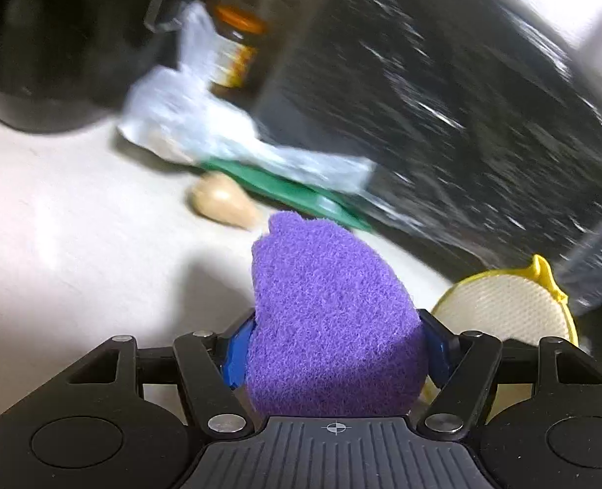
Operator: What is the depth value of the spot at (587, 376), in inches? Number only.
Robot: 2.5
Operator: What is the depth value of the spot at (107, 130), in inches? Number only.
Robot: 11.7
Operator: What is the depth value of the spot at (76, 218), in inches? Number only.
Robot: 8.7
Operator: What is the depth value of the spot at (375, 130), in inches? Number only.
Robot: 12.6
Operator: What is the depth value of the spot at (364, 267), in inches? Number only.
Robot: 5.5
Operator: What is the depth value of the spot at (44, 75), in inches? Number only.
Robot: 8.1
